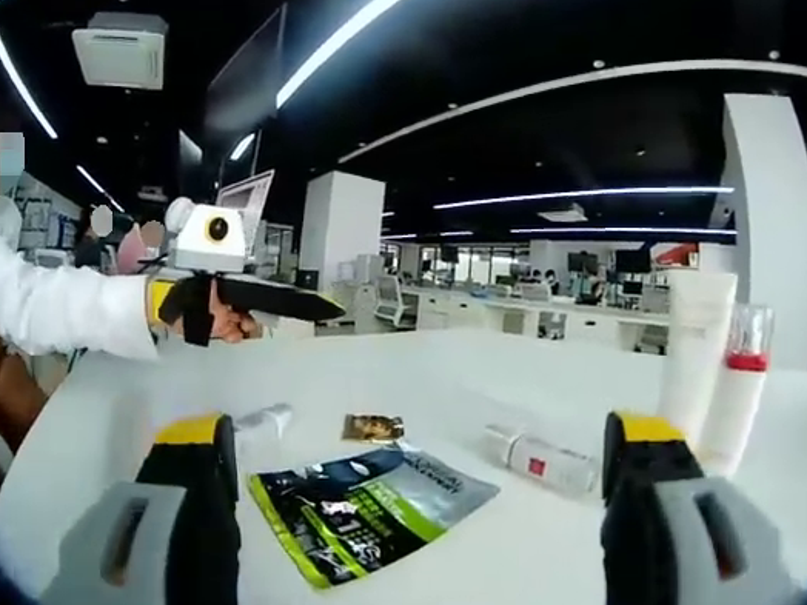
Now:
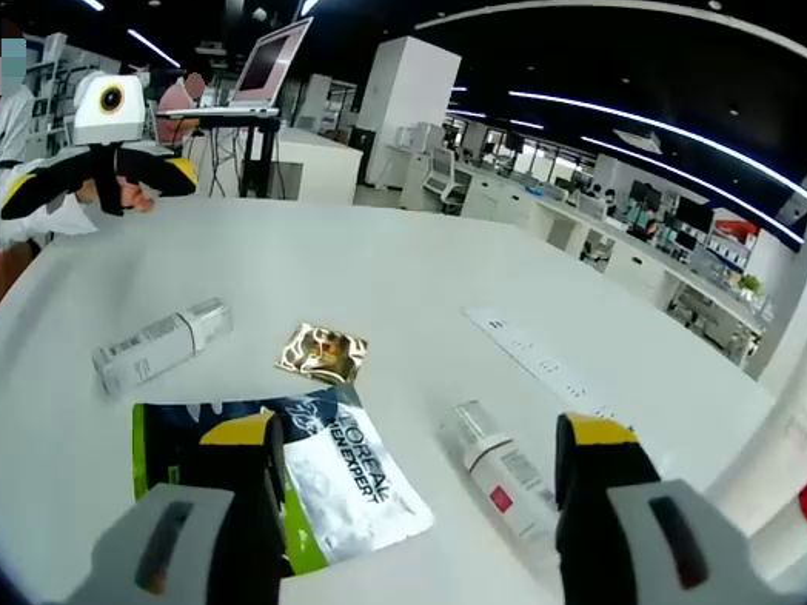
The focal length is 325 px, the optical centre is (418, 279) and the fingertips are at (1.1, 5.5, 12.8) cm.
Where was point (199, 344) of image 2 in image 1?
[279, 433]
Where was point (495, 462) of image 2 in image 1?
[522, 445]
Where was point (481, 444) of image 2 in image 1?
[509, 441]
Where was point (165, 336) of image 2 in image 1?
[258, 426]
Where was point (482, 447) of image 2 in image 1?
[510, 442]
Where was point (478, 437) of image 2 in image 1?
[506, 439]
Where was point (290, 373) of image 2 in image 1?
[355, 441]
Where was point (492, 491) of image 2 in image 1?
[528, 464]
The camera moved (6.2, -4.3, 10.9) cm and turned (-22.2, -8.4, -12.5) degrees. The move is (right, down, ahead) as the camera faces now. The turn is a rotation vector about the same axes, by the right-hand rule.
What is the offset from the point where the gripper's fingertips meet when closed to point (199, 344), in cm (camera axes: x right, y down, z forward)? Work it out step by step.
In image 1: (279, 433)
Lens distortion: too large to triangulate
Depth ≈ 20.4 cm
Right of the camera ≈ -16.7 cm
Down from the camera ≈ 4.9 cm
Offset = (right, down, depth) - fingertips = (-16.7, 4.9, 20.4) - (1.1, 5.5, 12.8) = (-17.8, -0.6, 7.6) cm
Between the fingers? no
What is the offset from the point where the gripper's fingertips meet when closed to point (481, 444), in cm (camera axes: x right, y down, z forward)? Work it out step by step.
In image 1: (509, 441)
Lens distortion: too large to triangulate
Depth ≈ 17.8 cm
Right of the camera ≈ 3.9 cm
Down from the camera ≈ 10.1 cm
Offset = (right, down, depth) - fingertips = (3.9, 10.1, 17.8) - (1.1, 5.5, 12.8) = (2.8, 4.6, 5.0) cm
Between the fingers? no
